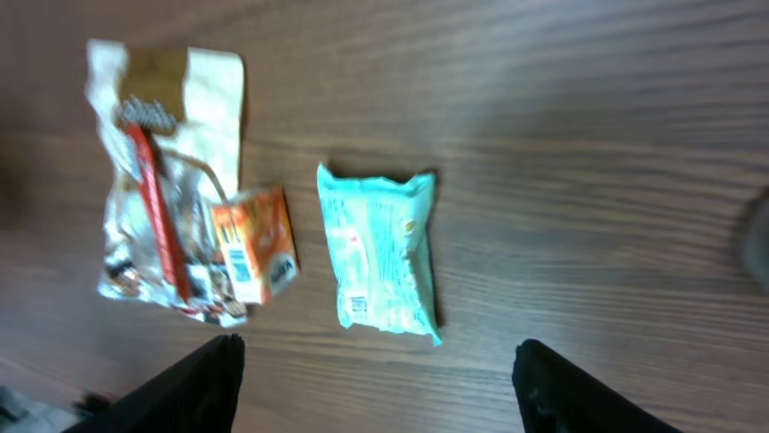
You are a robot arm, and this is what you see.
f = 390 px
Prompt: If you faced the camera, which of your ears, left or right, would be nearer to the barcode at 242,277?
(a) right
(b) left
Response: a

Prompt: Taking max over x of the image's centre point and the barcode, which would be picked, the centre or the object?
(a) the centre
(b) the object
Response: a

Prompt: Could the gripper sweep through the whole right half of the photo and hit the small orange box at 252,224?
(a) no
(b) yes
Response: a

